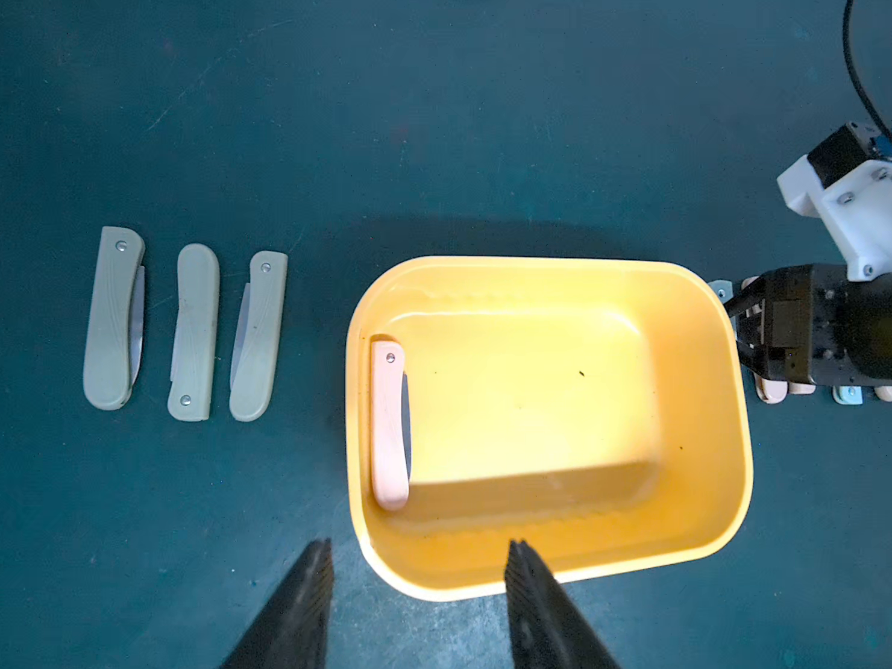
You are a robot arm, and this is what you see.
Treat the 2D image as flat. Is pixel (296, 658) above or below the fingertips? Below
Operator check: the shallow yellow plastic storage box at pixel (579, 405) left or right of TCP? Right
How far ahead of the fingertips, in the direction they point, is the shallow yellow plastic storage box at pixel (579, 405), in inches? Approx. 6.9 inches
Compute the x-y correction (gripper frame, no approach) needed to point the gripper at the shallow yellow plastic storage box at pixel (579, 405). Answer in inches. 4.4 inches to the right / 3.1 inches down
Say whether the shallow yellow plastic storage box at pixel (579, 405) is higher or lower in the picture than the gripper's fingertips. Higher
